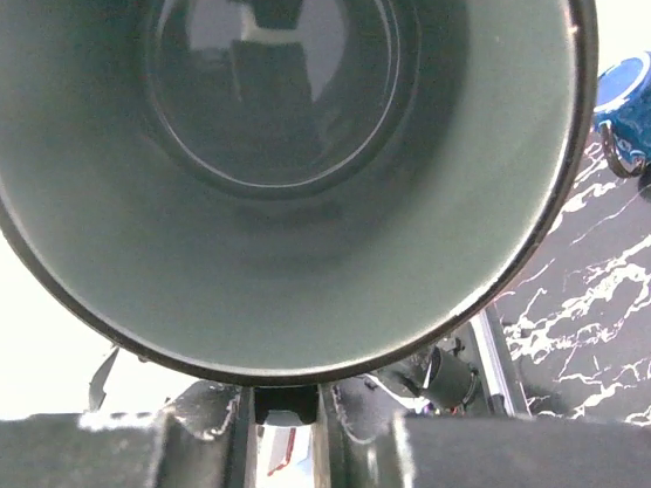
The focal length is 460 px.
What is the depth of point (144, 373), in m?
0.58
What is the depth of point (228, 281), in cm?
10.8
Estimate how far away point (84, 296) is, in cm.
8.6
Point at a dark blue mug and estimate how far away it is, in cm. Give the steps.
Pixel: (628, 116)
Endpoints: (628, 59), (628, 177)
Apparent size = 177 - 59 = 118 px
Real size ≈ 12.1 cm
Distance = focal length * real size / apparent size = 460 * 12.1 / 118 = 47.2 cm
